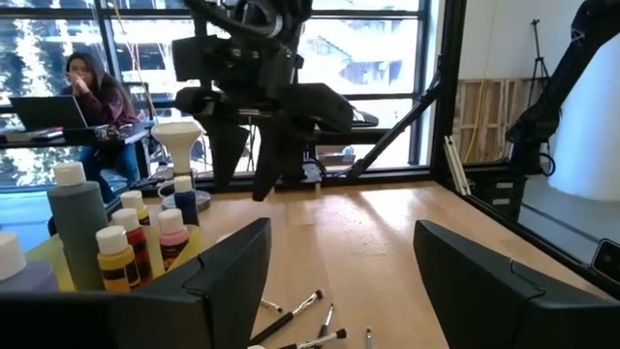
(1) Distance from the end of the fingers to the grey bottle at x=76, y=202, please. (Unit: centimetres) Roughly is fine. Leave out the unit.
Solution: 37
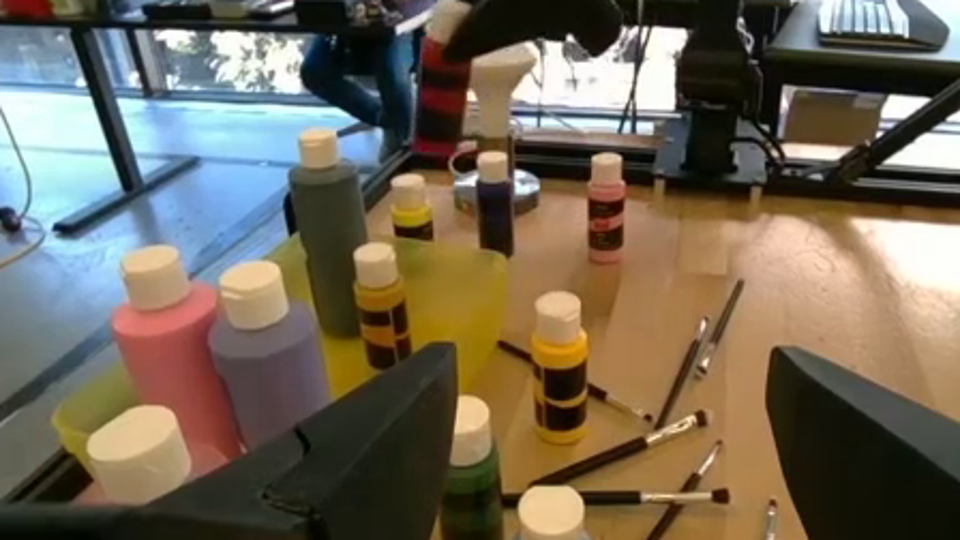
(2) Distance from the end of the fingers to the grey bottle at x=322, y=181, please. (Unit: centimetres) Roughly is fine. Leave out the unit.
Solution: 42
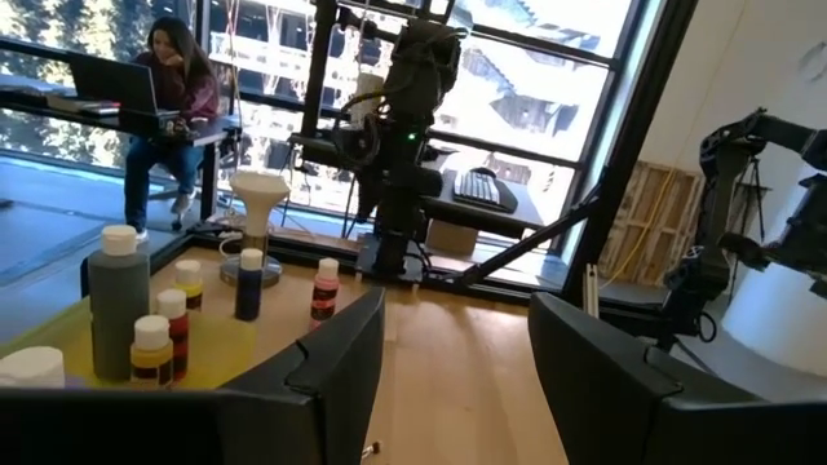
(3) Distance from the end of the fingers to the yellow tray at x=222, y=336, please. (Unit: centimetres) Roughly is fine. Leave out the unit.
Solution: 44
